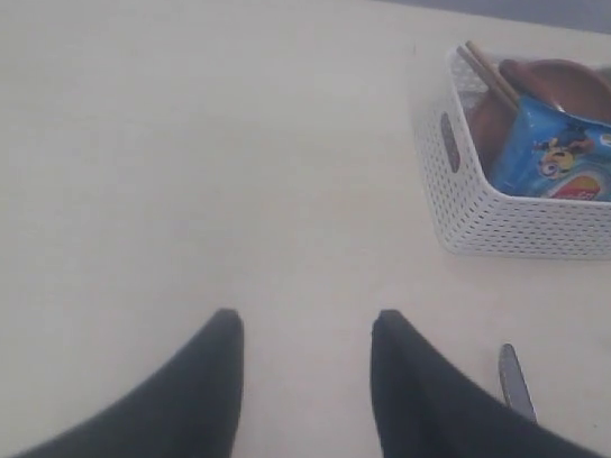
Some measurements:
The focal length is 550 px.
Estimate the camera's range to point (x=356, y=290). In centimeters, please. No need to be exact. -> 42 centimeters
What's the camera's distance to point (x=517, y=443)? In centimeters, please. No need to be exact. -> 7 centimeters
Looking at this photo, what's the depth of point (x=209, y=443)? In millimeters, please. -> 86 millimeters
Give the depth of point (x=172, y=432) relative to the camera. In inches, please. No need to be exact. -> 3 inches
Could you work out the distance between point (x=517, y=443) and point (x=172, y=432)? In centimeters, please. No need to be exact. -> 4 centimeters
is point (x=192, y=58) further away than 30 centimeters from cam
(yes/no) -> Yes
